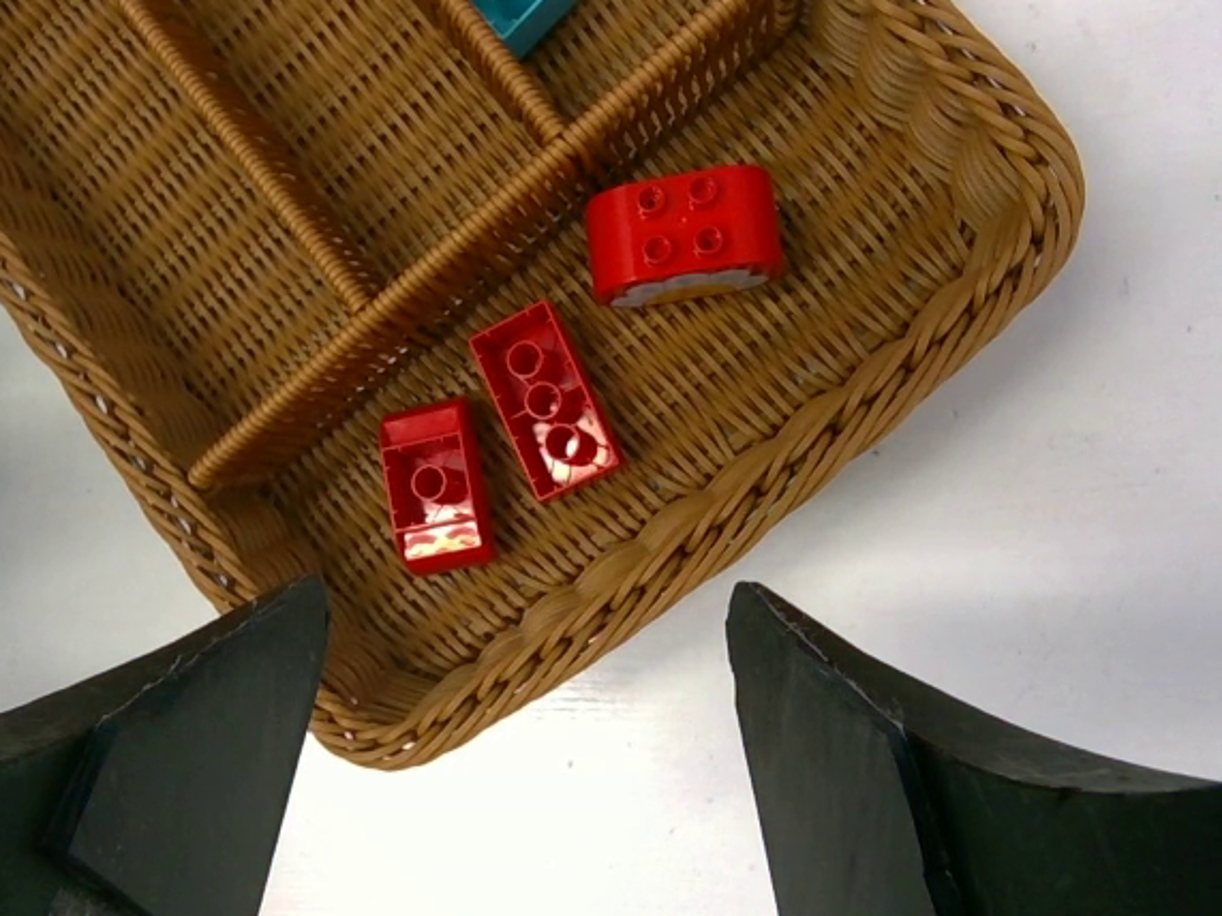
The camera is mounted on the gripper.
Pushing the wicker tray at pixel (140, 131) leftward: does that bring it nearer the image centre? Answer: No
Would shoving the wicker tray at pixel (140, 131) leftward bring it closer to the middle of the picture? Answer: No
